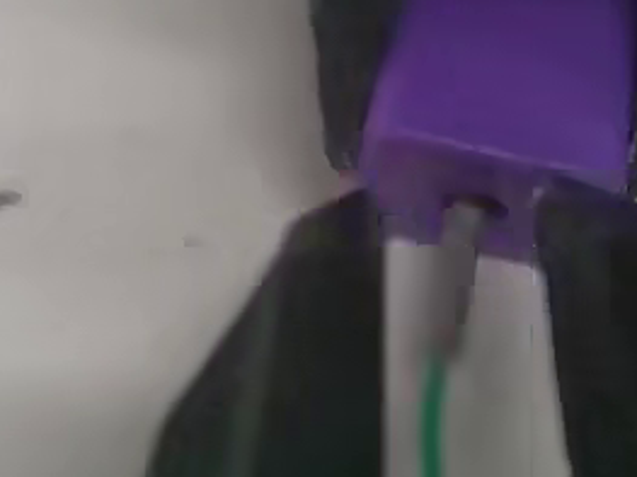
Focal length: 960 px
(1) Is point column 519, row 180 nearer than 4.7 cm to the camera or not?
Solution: No
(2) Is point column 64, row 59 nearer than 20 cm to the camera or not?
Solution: Yes
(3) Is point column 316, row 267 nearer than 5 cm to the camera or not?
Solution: No
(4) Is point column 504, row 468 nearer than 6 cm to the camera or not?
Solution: No
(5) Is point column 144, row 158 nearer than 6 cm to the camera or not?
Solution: No
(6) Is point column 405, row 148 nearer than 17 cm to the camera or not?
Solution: Yes
